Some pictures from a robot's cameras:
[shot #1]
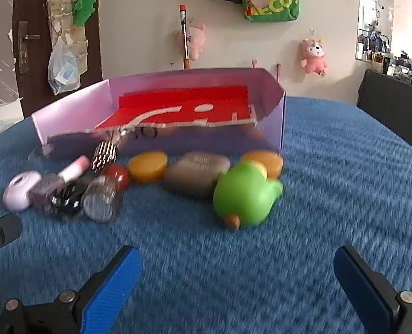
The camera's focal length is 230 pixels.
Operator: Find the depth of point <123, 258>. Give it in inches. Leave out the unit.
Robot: 3.7
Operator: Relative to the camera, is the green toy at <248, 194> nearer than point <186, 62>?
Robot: Yes.
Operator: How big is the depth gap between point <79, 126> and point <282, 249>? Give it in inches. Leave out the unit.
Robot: 8.6
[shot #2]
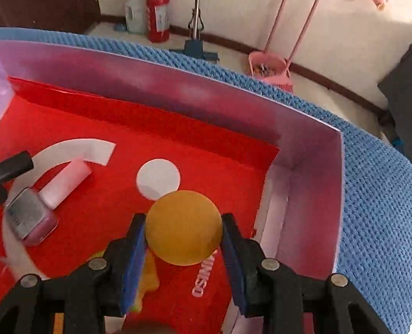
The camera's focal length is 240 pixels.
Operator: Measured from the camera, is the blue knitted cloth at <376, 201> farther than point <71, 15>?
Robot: No.
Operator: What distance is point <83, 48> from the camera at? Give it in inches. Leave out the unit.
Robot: 5.1
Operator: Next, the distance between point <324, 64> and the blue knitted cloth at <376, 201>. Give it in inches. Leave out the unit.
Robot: 48.1
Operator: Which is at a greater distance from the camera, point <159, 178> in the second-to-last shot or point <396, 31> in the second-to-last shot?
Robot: point <396, 31> in the second-to-last shot
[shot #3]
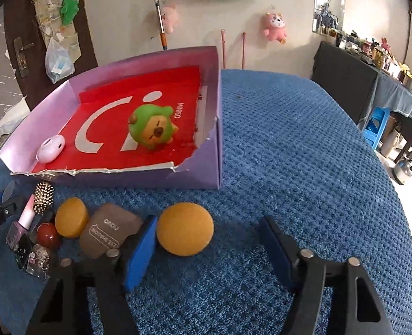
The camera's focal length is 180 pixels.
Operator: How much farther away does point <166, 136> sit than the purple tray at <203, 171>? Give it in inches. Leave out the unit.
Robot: 1.6
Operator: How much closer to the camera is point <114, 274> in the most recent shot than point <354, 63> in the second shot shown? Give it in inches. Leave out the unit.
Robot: 38.8
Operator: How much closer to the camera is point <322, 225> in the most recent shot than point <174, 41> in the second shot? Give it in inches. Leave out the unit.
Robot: 43.9
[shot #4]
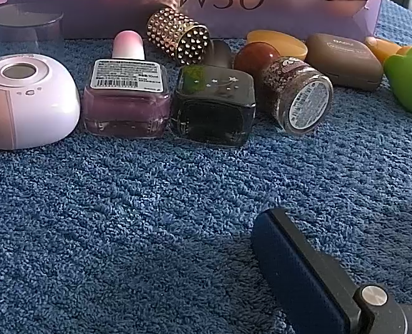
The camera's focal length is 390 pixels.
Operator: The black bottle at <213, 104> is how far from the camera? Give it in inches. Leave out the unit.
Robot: 5.8
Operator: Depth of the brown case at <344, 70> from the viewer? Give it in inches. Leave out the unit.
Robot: 8.4
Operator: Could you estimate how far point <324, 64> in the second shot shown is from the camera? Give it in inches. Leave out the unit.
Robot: 44.6
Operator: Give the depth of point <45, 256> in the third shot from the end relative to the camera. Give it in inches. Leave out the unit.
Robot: 5.3
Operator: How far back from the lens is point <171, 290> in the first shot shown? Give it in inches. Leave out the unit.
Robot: 4.4
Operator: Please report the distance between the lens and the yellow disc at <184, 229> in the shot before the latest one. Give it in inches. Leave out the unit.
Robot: 4.1
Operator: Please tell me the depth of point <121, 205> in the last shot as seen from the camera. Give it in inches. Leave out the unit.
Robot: 4.9
